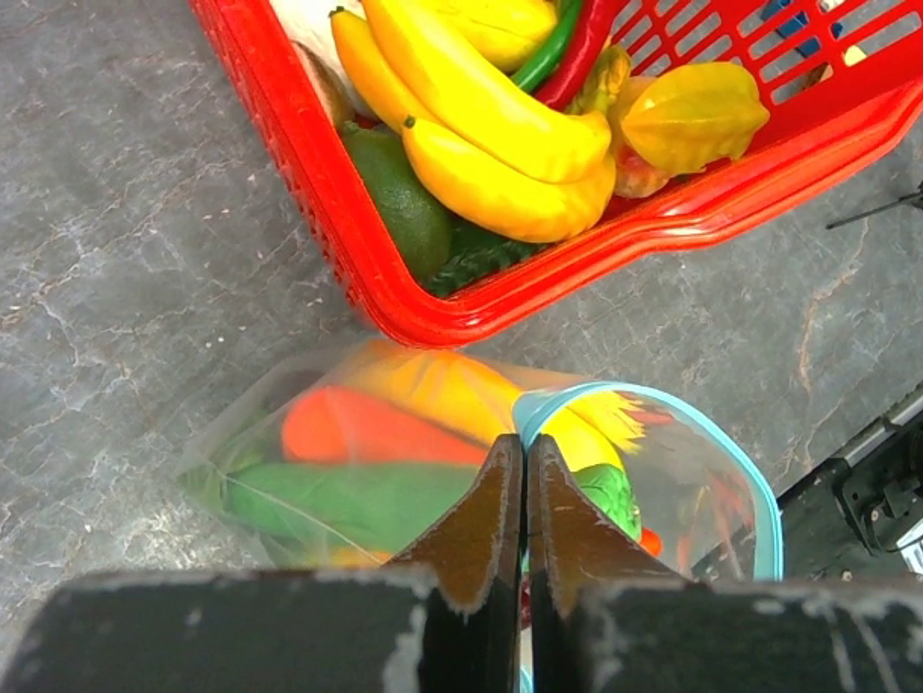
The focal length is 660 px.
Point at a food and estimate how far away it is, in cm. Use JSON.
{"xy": [414, 216], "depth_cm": 32.7}
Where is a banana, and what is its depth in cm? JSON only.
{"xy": [531, 211], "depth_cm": 34.4}
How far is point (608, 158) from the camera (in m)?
0.380
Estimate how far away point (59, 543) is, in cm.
34.4
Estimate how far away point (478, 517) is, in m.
0.096
